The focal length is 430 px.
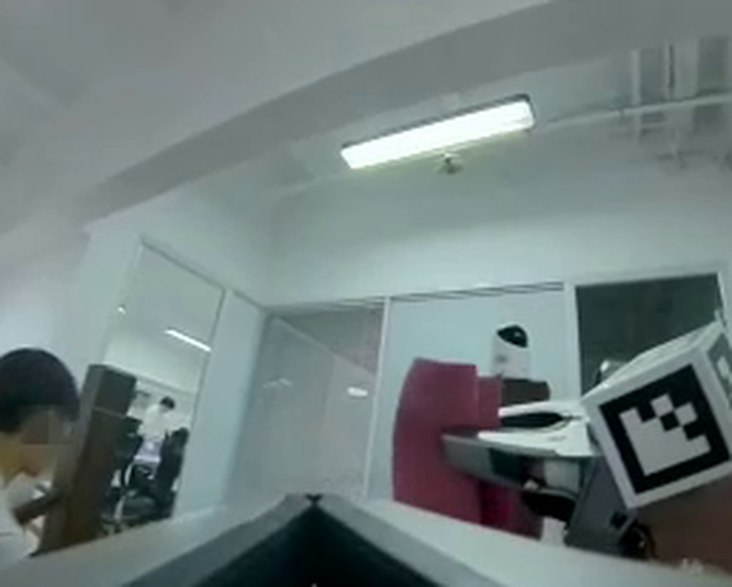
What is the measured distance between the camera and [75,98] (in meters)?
2.676

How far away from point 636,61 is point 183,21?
2467 millimetres

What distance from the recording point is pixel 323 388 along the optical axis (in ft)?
9.768

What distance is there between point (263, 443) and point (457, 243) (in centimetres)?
197.1

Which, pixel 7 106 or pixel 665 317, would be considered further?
pixel 7 106

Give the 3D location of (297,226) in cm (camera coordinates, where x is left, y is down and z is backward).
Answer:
(57.6, -57.3, -359.7)

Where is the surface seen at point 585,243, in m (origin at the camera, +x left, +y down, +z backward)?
(-1.345, -0.303, -2.536)

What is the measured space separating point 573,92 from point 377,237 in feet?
5.406

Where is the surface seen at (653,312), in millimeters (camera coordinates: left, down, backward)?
(-1662, 103, -2300)

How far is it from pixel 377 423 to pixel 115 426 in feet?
5.752

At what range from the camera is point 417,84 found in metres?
1.115

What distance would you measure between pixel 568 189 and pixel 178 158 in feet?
7.818

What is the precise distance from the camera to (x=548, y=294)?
2.545m

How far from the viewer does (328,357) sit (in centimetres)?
306.0

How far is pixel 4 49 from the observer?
2.231 meters

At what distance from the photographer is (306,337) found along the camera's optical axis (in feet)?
10.556

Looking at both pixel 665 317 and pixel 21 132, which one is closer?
pixel 665 317

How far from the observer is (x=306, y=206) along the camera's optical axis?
3.651 meters

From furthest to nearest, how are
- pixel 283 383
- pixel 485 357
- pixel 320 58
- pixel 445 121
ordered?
pixel 283 383
pixel 485 357
pixel 445 121
pixel 320 58

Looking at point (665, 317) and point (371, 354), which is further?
point (371, 354)

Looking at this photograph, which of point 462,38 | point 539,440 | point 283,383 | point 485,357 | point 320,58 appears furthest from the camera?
point 283,383

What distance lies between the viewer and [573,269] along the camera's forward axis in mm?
2509

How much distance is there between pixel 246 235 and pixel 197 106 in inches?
74.89
